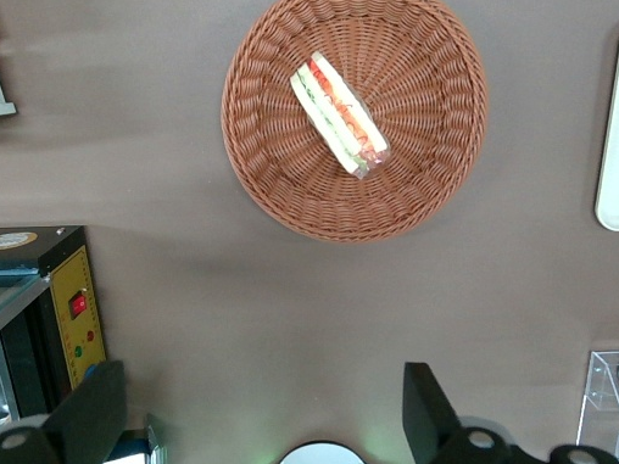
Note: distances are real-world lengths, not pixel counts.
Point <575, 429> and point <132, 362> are 674 millimetres apart.
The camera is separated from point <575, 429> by 731 millimetres.
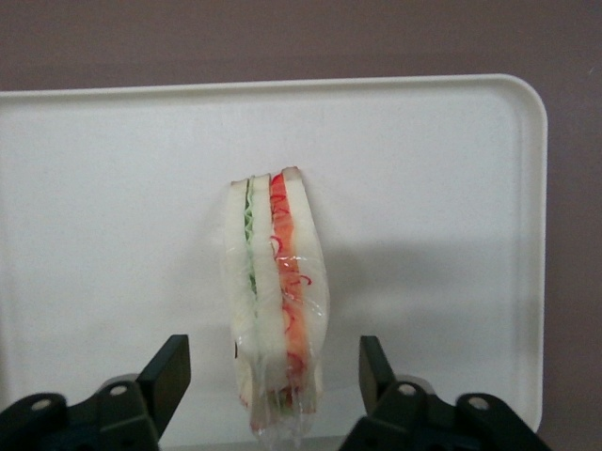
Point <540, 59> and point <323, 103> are 148 millimetres apart.
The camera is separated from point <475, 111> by 243 millimetres.
